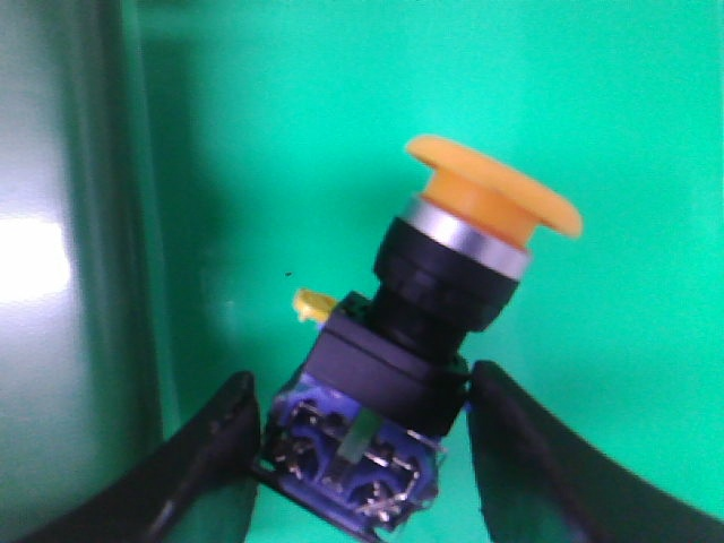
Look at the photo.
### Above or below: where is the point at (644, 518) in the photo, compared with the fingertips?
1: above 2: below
2

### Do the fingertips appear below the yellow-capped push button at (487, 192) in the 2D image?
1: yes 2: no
1

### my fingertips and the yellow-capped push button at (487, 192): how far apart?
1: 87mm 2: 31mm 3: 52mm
3

